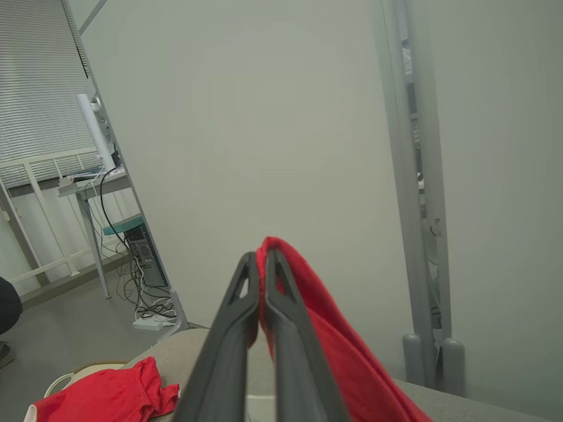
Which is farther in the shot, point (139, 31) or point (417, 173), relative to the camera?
point (139, 31)

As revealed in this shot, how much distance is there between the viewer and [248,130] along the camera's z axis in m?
0.691

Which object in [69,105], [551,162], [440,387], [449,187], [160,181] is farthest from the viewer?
[69,105]

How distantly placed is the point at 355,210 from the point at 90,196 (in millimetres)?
1235

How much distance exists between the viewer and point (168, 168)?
36.17 inches

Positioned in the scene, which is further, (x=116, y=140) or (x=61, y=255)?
(x=61, y=255)

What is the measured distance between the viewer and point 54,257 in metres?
1.861

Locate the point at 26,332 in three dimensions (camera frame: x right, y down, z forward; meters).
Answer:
(-1.556, 0.744, 1.604)

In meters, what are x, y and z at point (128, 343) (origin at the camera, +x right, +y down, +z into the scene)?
(-0.706, 0.612, 1.271)

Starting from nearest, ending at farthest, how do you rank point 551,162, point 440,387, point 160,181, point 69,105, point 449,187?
point 551,162, point 449,187, point 440,387, point 160,181, point 69,105

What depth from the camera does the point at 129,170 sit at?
1.050 m

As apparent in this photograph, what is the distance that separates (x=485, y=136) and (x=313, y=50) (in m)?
0.327

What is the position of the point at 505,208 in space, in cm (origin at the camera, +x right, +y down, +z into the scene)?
(35.1, -0.3, 47.6)

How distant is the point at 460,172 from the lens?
49.7 cm

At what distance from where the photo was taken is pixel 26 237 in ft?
5.604

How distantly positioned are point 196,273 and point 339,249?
1.974ft

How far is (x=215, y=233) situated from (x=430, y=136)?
638mm

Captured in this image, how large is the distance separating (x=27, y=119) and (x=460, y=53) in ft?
7.373

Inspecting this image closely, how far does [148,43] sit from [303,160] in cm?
54.5

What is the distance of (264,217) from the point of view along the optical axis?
2.498 feet

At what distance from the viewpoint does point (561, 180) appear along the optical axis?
426mm

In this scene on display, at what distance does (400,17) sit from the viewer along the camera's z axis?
1.486ft

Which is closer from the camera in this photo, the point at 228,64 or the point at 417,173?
the point at 417,173
